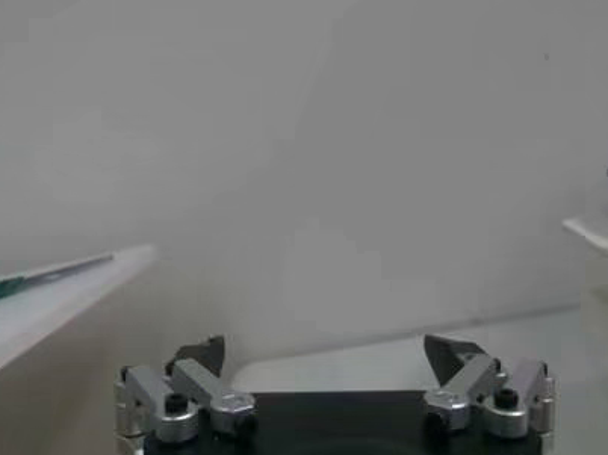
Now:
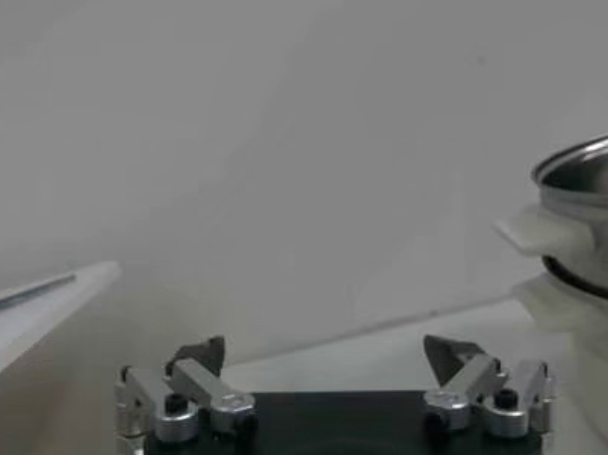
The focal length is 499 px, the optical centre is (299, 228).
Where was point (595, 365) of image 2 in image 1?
out of view
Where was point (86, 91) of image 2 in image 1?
[135, 70]
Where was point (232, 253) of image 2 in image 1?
[271, 243]
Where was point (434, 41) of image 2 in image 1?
[497, 31]
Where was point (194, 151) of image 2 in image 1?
[239, 137]
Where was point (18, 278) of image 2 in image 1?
[58, 256]
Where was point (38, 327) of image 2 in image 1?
[75, 302]
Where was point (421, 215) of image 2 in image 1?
[471, 214]
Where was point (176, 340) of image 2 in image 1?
[209, 329]
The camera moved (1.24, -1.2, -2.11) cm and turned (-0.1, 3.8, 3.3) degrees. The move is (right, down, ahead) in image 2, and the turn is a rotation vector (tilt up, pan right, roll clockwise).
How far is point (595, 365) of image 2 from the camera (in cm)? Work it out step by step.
In image 1: out of view, so can't triangulate
Depth ≈ 37.0 cm
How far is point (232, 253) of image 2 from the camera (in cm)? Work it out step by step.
In image 1: (271, 243)
Lens distortion: small
With the camera's turn undone = (271, 243) rotated by (0.1, -3.8, -3.3) degrees = (239, 245)
Parallax in y = 245 - 253 = -8 px, too small to triangulate
Depth ≈ 69.4 cm
